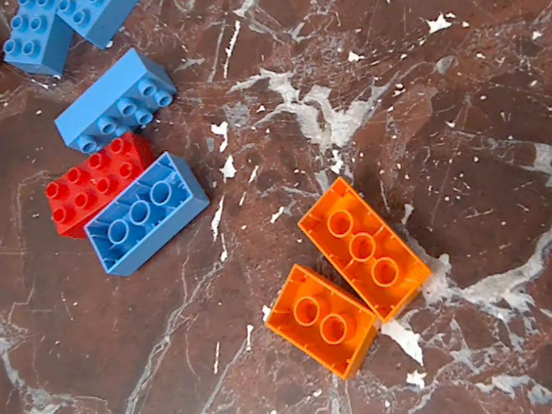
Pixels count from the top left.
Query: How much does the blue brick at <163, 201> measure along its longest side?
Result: 2.8 inches
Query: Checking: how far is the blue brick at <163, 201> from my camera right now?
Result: 12.6 inches
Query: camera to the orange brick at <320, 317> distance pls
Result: 10.8 inches
